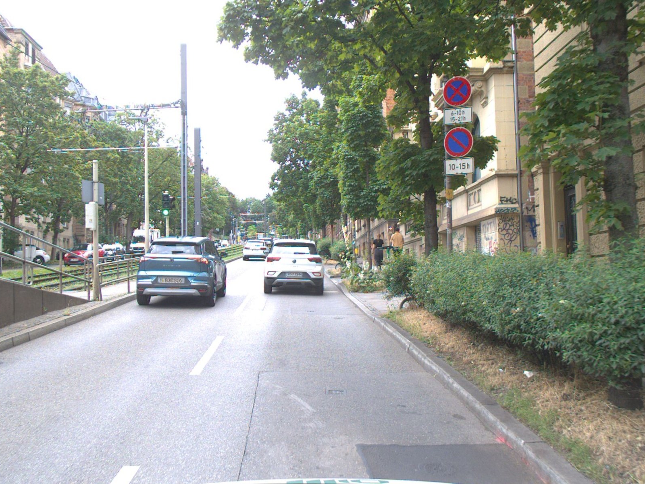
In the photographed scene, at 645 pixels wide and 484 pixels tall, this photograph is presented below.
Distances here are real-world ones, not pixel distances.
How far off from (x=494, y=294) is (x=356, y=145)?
1500cm

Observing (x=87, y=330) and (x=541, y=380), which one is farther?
(x=87, y=330)

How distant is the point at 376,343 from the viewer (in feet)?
32.3

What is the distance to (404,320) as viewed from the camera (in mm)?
11032

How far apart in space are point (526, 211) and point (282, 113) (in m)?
29.0

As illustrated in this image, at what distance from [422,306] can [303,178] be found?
32.4m

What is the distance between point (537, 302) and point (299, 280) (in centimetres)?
1274

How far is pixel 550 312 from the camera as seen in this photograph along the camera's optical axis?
4831 mm

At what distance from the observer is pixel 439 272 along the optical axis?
341 inches

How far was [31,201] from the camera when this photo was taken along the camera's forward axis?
45.5 m

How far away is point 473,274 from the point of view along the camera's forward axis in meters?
6.75

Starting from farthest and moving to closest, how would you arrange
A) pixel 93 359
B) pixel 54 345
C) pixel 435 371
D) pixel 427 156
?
pixel 427 156 > pixel 54 345 > pixel 93 359 > pixel 435 371

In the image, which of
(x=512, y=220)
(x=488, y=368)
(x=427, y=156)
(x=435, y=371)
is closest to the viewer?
(x=488, y=368)

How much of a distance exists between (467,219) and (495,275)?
13.6m

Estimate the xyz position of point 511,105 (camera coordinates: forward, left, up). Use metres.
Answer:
(17.23, -4.97, 3.43)

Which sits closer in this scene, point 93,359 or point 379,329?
point 93,359

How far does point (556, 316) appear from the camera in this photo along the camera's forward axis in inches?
198

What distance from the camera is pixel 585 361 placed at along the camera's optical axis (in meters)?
4.57

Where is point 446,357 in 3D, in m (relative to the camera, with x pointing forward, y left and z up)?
(7.93, -1.50, -1.33)

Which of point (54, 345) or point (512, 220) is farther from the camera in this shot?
point (512, 220)

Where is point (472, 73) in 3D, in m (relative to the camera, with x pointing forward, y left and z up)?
(11.43, -2.61, 2.80)

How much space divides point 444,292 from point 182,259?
7.36m

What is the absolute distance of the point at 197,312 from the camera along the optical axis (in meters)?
13.9
